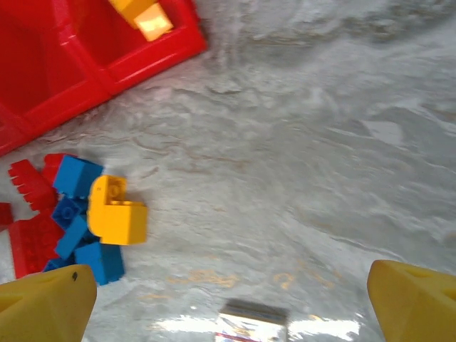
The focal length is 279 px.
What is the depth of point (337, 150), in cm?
25.4
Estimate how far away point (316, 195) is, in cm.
25.3
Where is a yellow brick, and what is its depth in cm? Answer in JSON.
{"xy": [118, 211], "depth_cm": 27.8}
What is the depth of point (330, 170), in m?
0.253
